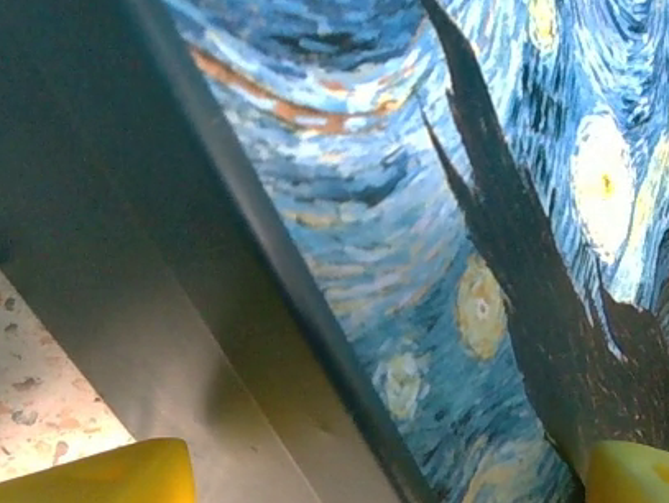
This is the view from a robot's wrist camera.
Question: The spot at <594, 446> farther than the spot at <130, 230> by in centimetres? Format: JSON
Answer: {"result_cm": 2.7}

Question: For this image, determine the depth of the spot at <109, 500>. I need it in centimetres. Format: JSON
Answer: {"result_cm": 7.4}

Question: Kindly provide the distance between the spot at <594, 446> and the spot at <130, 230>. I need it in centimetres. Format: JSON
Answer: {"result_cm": 7.0}

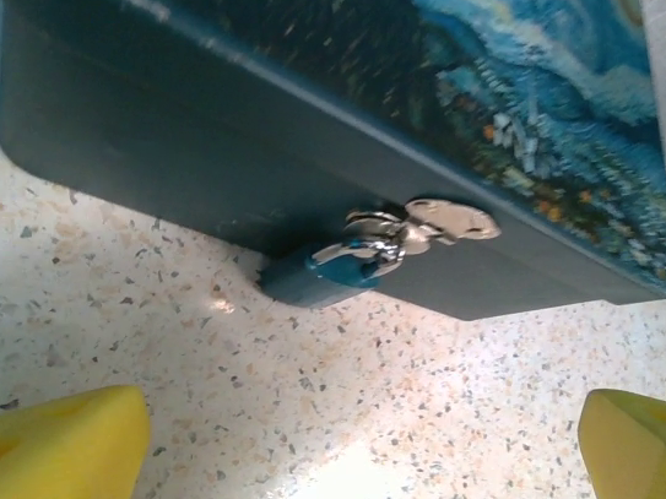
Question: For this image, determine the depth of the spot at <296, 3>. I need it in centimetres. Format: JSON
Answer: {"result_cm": 7.3}

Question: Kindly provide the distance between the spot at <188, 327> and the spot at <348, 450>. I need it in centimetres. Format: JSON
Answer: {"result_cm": 6.1}

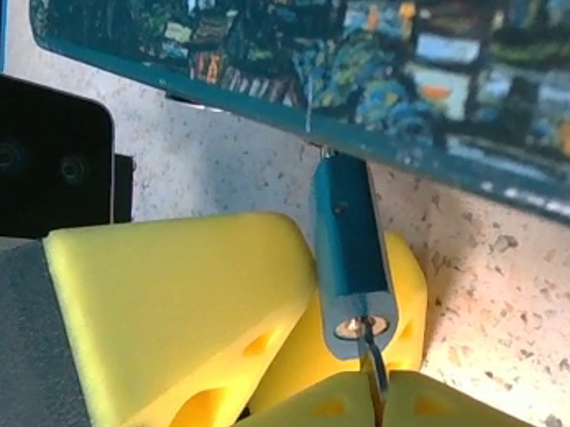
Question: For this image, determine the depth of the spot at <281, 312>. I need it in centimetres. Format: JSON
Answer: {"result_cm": 9.9}

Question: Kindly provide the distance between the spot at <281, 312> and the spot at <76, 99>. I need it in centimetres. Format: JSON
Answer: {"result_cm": 11.4}

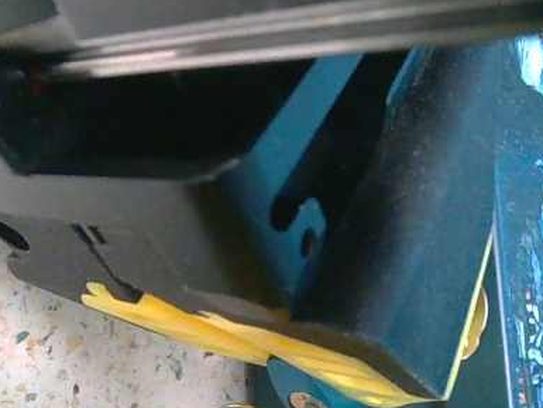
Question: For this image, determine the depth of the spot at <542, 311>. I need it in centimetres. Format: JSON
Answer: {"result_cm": 13.6}

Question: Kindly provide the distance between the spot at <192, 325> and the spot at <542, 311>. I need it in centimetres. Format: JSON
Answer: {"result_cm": 9.8}

